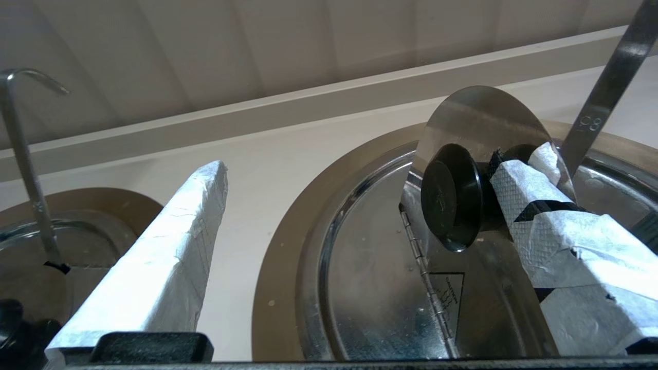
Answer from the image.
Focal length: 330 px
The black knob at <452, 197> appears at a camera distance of 123 millimeters.
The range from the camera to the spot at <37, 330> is 181 millimeters.
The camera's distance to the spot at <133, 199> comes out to 248 millimeters.
